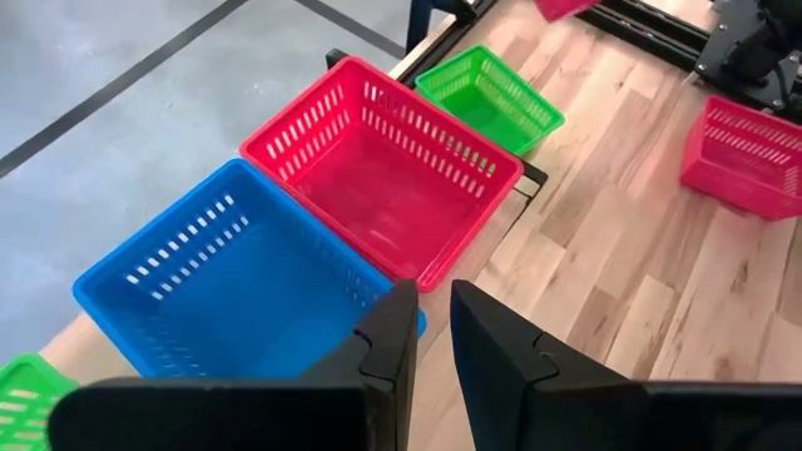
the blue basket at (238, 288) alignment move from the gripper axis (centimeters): 12.0 to the left, 7.3 down
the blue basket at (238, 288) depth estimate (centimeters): 26.7
